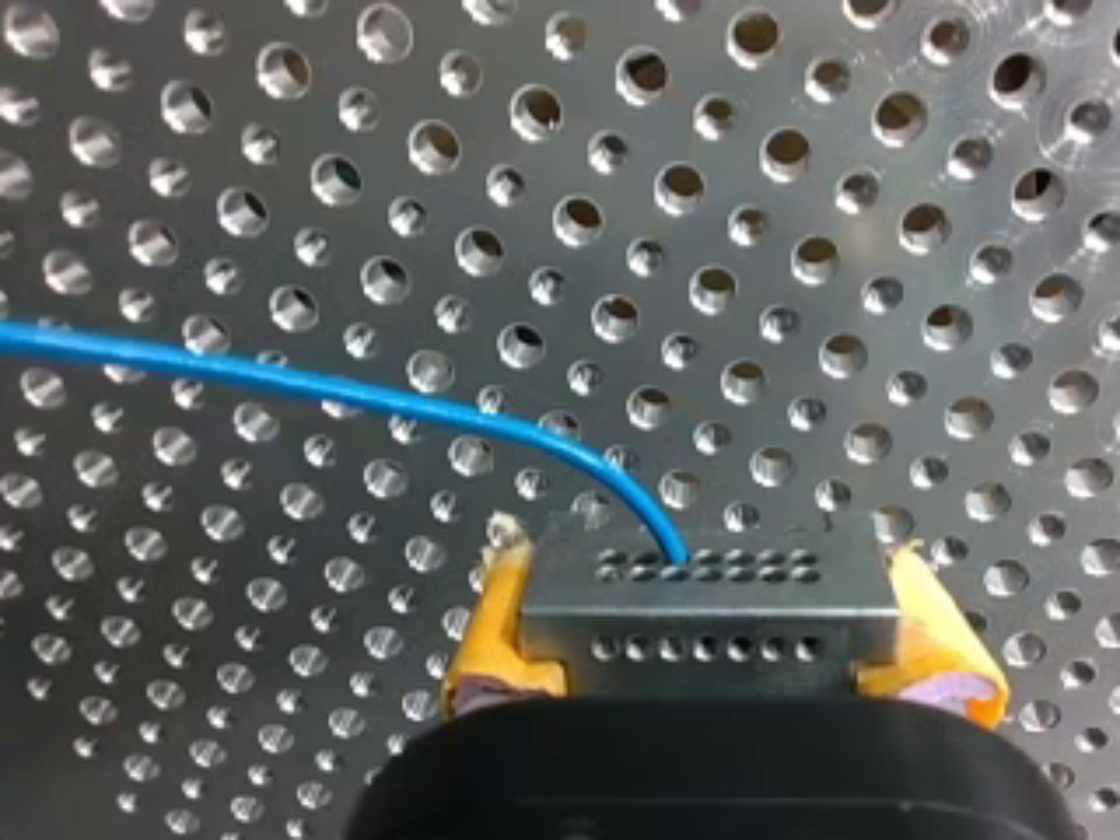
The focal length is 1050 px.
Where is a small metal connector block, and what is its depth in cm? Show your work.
Pixel: (754, 621)
Opposite edges: (523, 607), (897, 607)
Size in the image = 897 - 523 = 374 px
Real size ≈ 4.0 cm
Depth = focal length × real size / size in the image = 1050 × 4.0 / 374 = 11.2 cm
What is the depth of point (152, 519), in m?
0.23
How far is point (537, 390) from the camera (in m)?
0.21
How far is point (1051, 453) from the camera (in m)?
0.21
